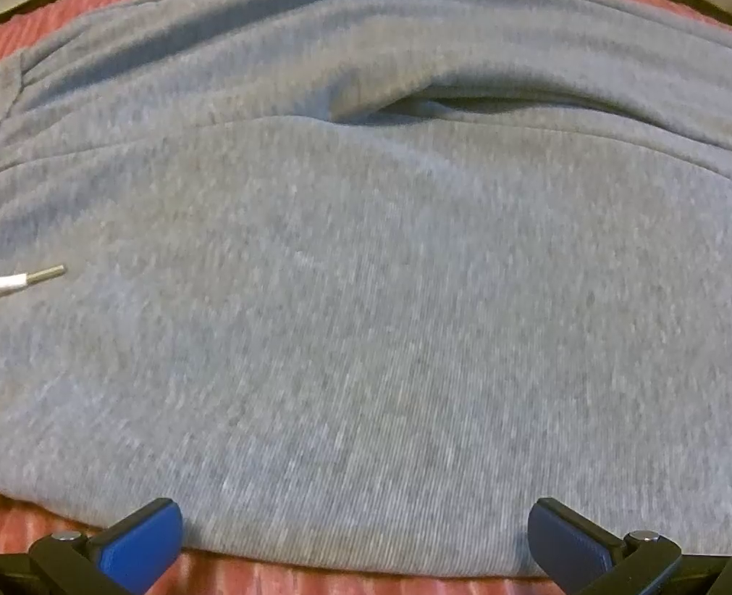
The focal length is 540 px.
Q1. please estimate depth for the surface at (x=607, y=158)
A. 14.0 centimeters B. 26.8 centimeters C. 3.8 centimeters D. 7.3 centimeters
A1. B.

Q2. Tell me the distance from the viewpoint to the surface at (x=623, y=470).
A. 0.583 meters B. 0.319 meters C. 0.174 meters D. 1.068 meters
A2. C.

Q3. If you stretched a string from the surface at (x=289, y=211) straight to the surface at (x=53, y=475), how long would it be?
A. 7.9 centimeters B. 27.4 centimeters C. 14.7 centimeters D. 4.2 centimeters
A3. C.

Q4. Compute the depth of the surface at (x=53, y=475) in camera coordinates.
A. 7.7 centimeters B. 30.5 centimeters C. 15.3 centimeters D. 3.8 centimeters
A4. C.

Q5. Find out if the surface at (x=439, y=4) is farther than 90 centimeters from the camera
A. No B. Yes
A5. A.

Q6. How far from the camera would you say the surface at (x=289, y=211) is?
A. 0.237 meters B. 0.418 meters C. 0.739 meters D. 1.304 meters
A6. A.

